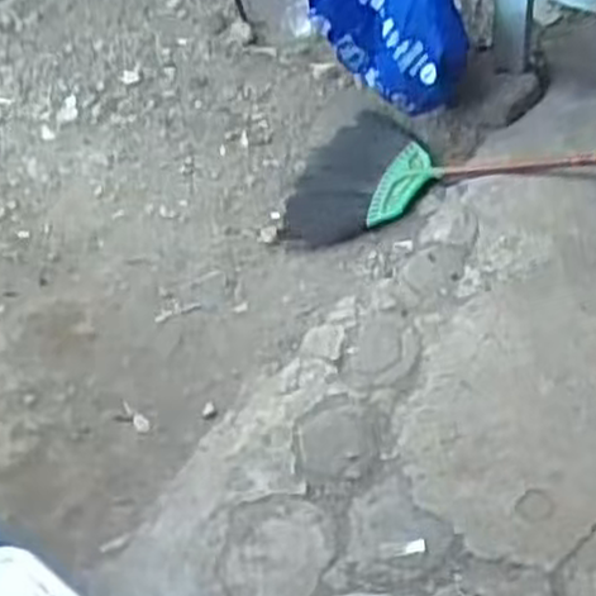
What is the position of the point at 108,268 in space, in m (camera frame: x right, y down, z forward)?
(-0.393, -0.061, 2.114)

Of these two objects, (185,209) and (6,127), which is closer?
(185,209)

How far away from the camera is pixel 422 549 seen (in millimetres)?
1542

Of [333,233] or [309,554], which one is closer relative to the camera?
[309,554]

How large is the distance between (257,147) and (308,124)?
0.124 meters

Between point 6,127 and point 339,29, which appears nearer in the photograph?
point 339,29

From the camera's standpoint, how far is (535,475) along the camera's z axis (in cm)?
157.2

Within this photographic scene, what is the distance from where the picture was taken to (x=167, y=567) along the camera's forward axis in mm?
1618

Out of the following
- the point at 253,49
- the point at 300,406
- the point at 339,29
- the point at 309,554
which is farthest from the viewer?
the point at 253,49

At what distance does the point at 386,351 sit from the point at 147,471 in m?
0.474

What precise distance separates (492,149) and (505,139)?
0.118 feet

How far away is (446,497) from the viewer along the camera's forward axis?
159.2 cm

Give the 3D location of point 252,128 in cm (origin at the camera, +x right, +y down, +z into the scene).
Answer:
(-10.2, -38.5, 227.0)

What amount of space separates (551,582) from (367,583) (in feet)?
0.918

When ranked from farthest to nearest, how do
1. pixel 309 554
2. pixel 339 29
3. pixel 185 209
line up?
1. pixel 185 209
2. pixel 339 29
3. pixel 309 554

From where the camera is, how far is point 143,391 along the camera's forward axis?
189.2 centimetres

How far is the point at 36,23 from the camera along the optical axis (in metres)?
2.603

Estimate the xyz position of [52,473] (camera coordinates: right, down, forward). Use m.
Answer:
(-0.429, 0.309, 1.794)

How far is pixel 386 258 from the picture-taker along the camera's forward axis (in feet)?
6.335

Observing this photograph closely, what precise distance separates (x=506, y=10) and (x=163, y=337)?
0.926m

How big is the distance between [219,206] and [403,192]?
0.416m

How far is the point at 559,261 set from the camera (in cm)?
180.0

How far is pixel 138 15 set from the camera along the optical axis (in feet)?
8.291
